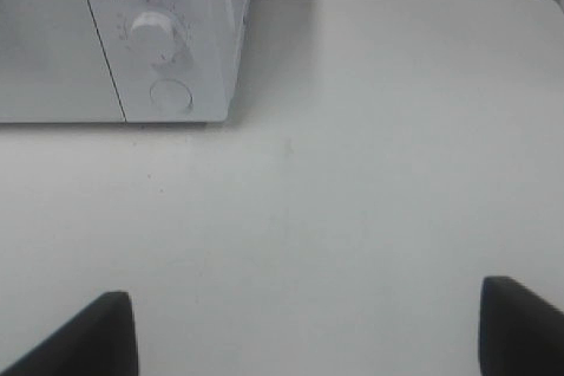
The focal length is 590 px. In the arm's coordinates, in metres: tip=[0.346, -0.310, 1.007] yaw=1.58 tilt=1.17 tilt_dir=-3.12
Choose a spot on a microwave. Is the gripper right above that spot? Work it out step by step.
Microwave: at (74, 13)
Spot straight below the gripper: below the picture
Gap right in the picture ≈ -0.166 m
Gap up in the picture ≈ 0.346 m
Picture right, in the arm's axes = (cos(yaw), sin(yaw)) = (cos(1.58), sin(1.58)) = (-0.009, 1.000)
Picture up, in the arm's axes = (-sin(yaw), cos(yaw)) = (-1.000, -0.009)
Move = gap right * picture right + gap up * picture up = -0.166 * (-0.009, 1.000) + 0.346 * (-1.000, -0.009) = (-0.345, -0.169) m
New position = tip + move = (0.346, -0.310) + (-0.345, -0.169) = (0.001, -0.479) m
Length of the move = sqrt((-0.345)^2 + (-0.169)^2) = 0.384 m
Lined up (within 0.02 m)? 0.384 >= 0.02, so no
